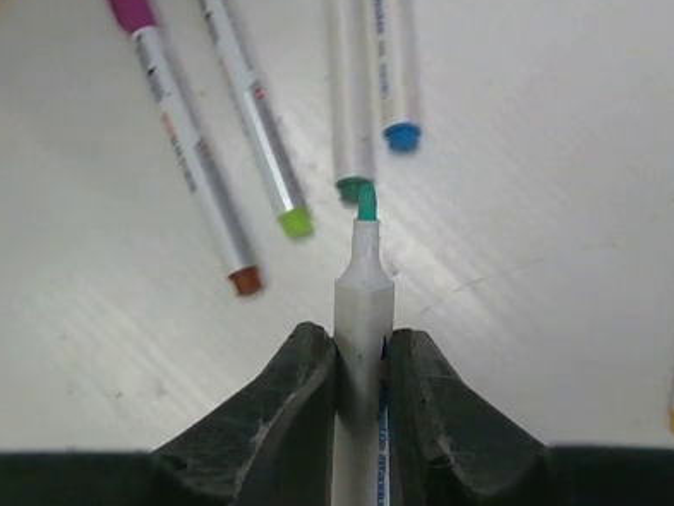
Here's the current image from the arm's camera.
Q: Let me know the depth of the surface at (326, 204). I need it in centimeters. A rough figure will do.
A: 23 centimeters
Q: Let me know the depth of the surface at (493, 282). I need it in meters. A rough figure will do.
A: 0.22 meters
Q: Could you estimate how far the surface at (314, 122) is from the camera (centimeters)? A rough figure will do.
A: 24 centimeters
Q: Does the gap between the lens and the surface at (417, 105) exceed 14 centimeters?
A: yes
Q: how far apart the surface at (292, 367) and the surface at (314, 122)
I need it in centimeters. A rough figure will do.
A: 14 centimeters
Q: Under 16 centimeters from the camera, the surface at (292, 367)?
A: yes
